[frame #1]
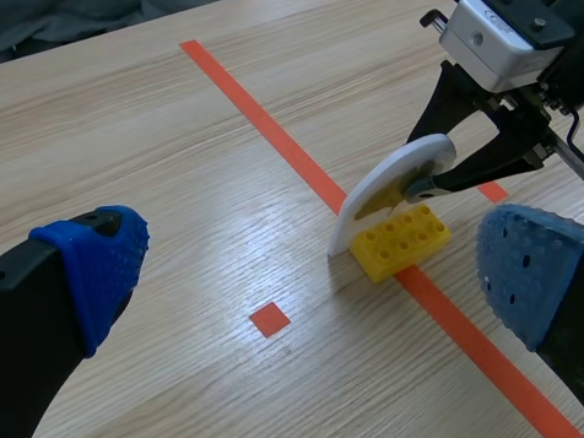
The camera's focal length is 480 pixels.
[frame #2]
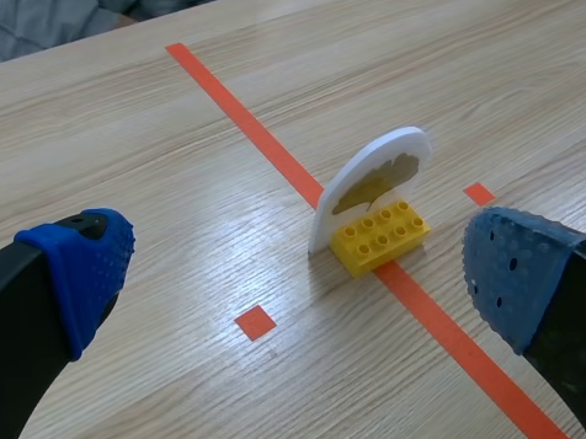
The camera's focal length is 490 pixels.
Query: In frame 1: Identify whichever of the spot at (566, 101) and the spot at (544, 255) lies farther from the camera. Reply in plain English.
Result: My answer is the spot at (566, 101).
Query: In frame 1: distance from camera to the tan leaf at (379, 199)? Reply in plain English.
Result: I'd say 30.7 cm.
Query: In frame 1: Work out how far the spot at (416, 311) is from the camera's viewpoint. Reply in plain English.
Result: Estimated at 32.6 cm.
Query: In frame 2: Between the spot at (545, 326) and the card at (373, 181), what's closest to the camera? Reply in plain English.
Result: The closer one is the spot at (545, 326).
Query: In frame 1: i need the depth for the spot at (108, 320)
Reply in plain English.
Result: It's 10.4 cm away.
